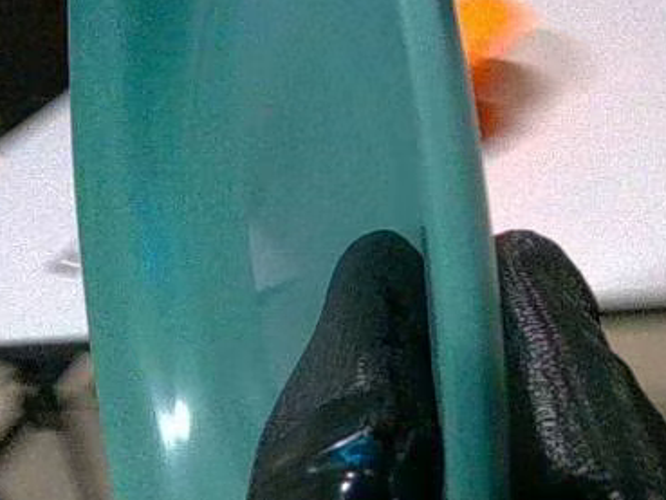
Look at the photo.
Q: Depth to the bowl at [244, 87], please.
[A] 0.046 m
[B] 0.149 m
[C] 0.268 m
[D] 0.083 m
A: [B]
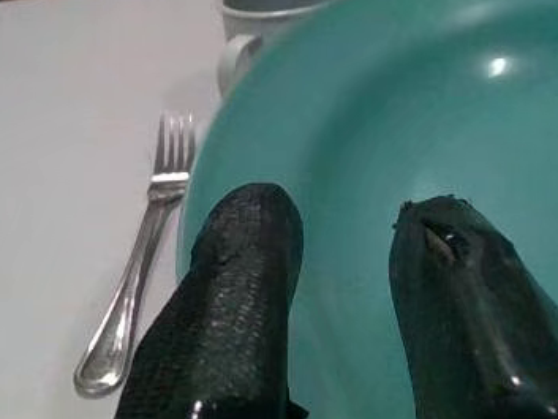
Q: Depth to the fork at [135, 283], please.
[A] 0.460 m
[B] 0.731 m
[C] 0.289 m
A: [C]
